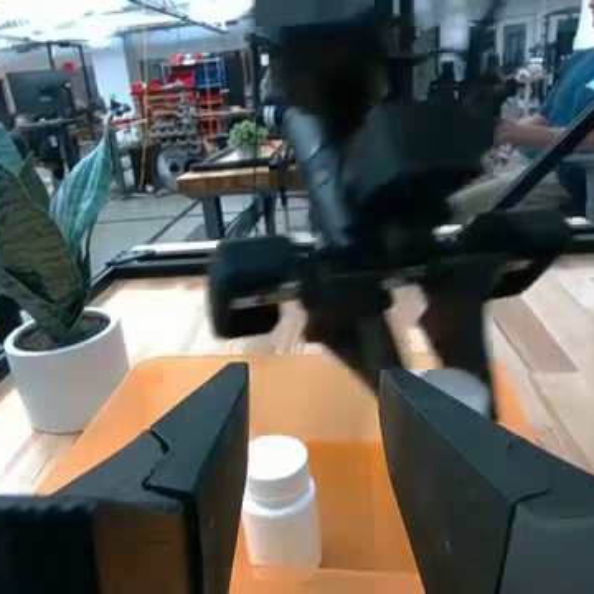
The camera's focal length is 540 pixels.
(1) For this frame, decide whether the end effector is aligned with the white bottle cap to within 50 mm.
A: Yes
B: No
Solution: B
(2) What's the camera depth reading for the white bottle cap?
A: 1307 mm
B: 131 mm
C: 607 mm
D: 281 mm
Solution: D
